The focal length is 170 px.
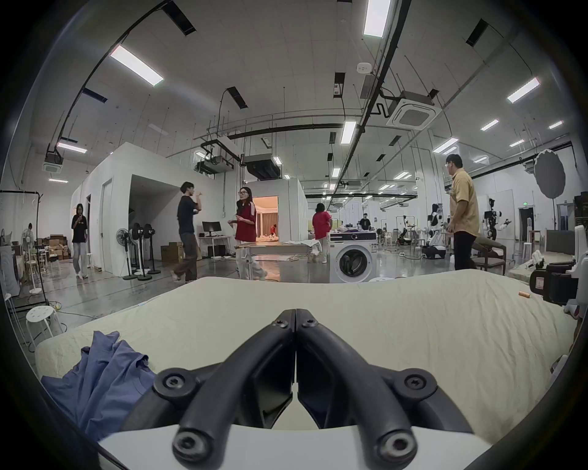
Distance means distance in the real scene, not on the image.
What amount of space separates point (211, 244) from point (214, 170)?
2.873 meters

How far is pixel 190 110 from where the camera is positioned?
4453 millimetres

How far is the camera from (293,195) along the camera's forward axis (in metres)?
7.050

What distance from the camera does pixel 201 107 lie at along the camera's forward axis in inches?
173.52

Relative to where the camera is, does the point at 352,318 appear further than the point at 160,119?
No

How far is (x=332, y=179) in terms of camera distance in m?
8.897

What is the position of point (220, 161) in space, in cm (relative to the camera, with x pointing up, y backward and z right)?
(260.6, -537.8, -260.5)

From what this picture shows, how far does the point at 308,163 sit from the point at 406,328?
9373 millimetres

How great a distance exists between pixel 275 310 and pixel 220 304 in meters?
0.245

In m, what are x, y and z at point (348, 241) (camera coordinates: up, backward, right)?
(-0.071, -2.003, 0.639)

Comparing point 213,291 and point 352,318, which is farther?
point 213,291

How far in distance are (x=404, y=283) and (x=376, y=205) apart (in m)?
7.975

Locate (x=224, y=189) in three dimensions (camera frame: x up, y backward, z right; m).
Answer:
(1.845, -6.526, -2.813)

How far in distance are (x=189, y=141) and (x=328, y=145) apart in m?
6.800

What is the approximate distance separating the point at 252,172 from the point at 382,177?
6531 millimetres

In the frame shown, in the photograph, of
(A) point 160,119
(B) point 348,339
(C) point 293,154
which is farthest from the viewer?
(C) point 293,154

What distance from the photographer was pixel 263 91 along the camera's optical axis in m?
4.222

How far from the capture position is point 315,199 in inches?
342.69

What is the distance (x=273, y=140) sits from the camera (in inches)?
288.17

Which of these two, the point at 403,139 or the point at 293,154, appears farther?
the point at 293,154

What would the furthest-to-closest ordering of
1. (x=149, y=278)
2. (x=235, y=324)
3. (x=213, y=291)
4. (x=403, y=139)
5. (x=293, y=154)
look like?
(x=293, y=154) → (x=403, y=139) → (x=149, y=278) → (x=213, y=291) → (x=235, y=324)

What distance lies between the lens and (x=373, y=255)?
1.975 meters

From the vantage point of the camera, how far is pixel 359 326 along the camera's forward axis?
1.579ft
